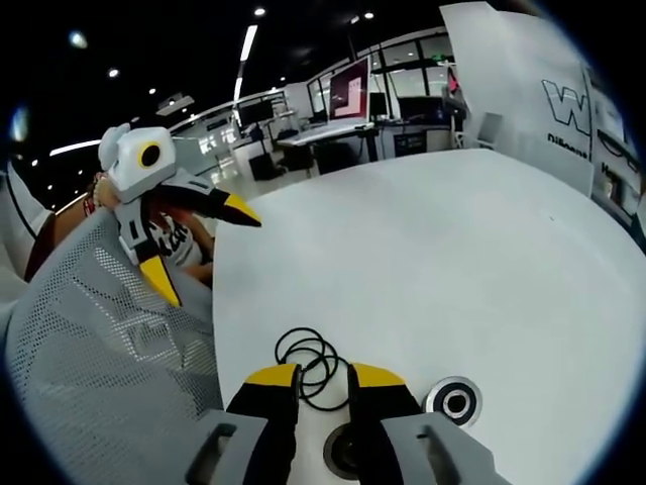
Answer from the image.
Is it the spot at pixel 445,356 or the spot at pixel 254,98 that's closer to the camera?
The spot at pixel 445,356 is the nearer one.
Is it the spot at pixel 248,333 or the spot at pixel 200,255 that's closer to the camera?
The spot at pixel 248,333 is the nearer one.
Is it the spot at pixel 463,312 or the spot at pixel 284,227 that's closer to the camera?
The spot at pixel 463,312 is the nearer one.
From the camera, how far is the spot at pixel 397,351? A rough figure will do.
Roughly 15 centimetres.
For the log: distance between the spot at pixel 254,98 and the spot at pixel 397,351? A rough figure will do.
About 582 centimetres apart.
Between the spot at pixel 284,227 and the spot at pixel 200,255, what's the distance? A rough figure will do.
I get 60 centimetres.
